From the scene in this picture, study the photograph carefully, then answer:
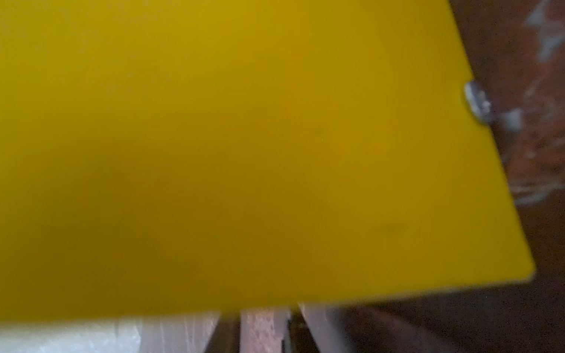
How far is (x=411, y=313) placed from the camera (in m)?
0.076

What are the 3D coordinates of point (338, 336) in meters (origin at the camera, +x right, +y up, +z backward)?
(0.020, -0.054, -0.096)

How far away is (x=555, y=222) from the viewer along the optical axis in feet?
0.184

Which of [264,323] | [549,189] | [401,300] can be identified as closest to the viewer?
[549,189]

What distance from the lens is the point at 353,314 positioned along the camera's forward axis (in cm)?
9.2

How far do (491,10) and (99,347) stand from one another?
2.409ft

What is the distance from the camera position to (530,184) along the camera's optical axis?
0.195 ft

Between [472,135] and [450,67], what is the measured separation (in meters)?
0.017

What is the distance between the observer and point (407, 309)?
0.254 feet

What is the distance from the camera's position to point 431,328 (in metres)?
0.072

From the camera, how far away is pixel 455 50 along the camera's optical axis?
6.9cm

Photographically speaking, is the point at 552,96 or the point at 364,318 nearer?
the point at 552,96

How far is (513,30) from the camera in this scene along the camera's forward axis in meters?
0.065

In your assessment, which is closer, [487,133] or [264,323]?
[487,133]

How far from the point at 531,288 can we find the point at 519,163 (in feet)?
0.081

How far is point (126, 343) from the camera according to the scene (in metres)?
0.540

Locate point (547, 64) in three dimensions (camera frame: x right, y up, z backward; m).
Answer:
(0.057, 0.023, -0.060)

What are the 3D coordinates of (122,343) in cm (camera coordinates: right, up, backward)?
(-35.4, -34.4, -53.6)

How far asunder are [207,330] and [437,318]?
186mm

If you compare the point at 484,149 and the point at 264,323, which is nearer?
the point at 484,149

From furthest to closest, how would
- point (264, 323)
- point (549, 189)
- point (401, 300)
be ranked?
point (264, 323) → point (401, 300) → point (549, 189)
